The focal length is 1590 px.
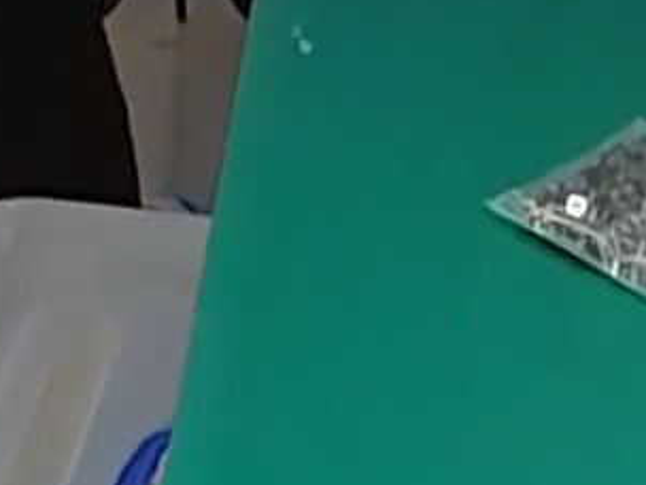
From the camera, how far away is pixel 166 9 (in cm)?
248.0

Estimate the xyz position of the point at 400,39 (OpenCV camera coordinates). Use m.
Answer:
(0.048, -0.126, 0.983)

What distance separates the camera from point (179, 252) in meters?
1.044

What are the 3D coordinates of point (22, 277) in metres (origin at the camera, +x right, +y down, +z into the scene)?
(-0.218, 0.025, 1.171)

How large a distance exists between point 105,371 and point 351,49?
0.265m

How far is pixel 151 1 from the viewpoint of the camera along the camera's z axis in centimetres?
251.0

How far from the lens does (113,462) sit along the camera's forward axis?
1.009 m

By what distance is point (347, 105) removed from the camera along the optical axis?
1049 mm

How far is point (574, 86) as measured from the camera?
2.962 feet

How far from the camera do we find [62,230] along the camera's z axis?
1160mm

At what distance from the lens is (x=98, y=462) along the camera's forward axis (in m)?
1.020

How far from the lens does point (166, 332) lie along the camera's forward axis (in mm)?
1031

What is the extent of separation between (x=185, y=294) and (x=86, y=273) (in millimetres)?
115

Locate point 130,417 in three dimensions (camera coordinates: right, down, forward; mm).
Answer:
(-122, 111, 1019)
